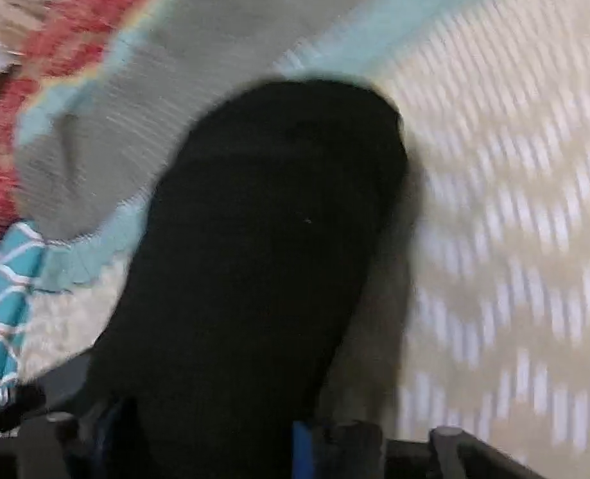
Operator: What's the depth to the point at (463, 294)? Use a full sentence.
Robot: From the lens, the point at (463, 294) is about 179 millimeters away.
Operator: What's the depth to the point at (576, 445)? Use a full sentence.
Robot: From the lens, the point at (576, 445) is about 113 millimeters away.
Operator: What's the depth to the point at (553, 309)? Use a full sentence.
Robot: From the lens, the point at (553, 309) is about 145 millimeters away.
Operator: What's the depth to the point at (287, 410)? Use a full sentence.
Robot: From the lens, the point at (287, 410) is about 130 millimeters away.
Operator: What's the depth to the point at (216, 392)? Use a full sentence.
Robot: From the lens, the point at (216, 392) is about 125 millimeters away.
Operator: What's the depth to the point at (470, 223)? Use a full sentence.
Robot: From the lens, the point at (470, 223) is about 193 millimeters away.
